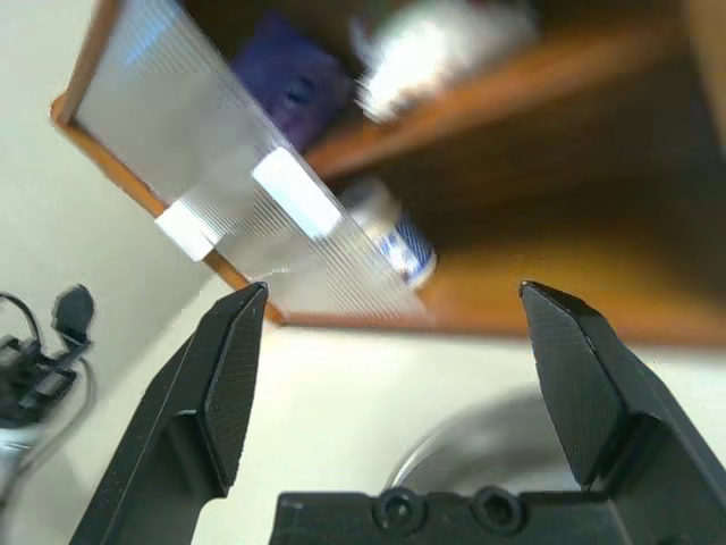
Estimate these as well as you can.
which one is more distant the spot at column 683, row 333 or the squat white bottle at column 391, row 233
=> The squat white bottle at column 391, row 233.
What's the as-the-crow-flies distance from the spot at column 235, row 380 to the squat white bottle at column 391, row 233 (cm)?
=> 30.2cm.
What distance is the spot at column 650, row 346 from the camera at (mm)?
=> 254mm.
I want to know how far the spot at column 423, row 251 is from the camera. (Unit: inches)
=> 16.2in.
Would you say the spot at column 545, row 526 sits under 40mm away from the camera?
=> No.
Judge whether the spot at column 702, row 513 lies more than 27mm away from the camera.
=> Yes.
